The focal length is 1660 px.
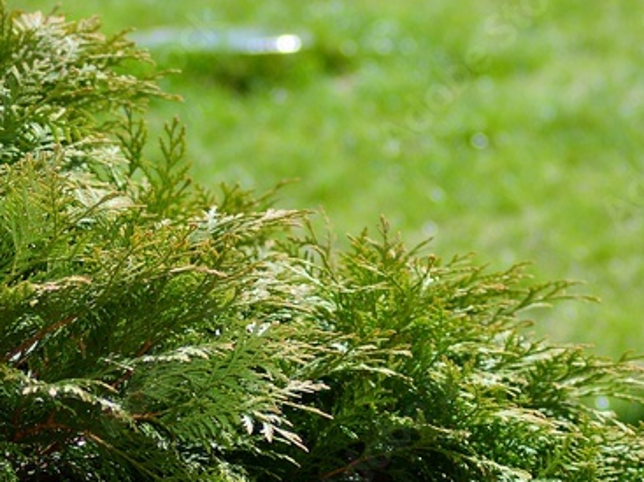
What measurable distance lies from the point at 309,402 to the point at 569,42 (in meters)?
5.67

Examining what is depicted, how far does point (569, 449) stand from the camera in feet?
7.97

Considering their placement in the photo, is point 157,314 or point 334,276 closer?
point 157,314

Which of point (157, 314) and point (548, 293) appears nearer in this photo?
point (157, 314)

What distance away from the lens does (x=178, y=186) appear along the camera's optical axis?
8.77 feet

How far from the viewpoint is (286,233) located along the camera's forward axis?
2.70 meters

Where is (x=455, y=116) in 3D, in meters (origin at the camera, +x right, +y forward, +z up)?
(0.57, 7.05, 0.53)

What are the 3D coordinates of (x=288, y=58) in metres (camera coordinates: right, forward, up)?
(-0.14, 7.16, 0.79)

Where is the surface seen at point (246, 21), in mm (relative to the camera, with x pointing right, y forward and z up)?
(-342, 7477, 993)

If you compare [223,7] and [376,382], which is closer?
[376,382]

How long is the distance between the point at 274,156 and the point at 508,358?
3941 mm

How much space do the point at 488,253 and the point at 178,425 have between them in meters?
4.04

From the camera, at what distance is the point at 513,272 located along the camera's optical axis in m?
2.61

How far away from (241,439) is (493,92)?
517 cm

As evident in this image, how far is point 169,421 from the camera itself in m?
2.16

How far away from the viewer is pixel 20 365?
2198 mm

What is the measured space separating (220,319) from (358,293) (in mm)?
345

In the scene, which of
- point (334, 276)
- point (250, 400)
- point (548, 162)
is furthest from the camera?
point (548, 162)

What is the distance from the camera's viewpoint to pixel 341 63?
289 inches

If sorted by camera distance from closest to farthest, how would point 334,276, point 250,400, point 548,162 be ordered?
point 250,400
point 334,276
point 548,162

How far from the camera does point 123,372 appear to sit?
218 centimetres

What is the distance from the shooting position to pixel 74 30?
2.73 m

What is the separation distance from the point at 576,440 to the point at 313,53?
5.00 m
